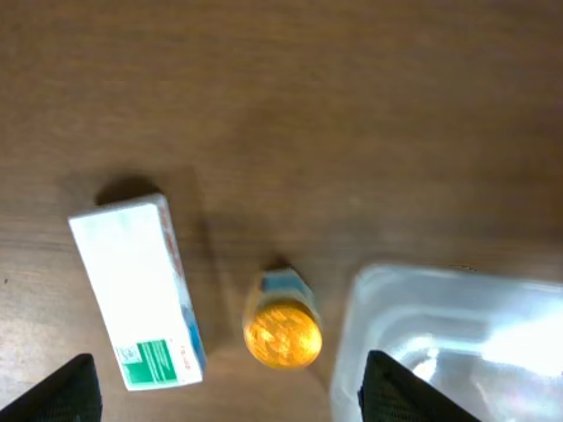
### find the forward offset of the box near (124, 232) from the fingertips along the approach axis
5.5 in

### how far forward along the gripper's axis is the gold lid relative to the finger tips
4.1 in

### Does the extended centerline of the gripper come within 1 in of the box?
no

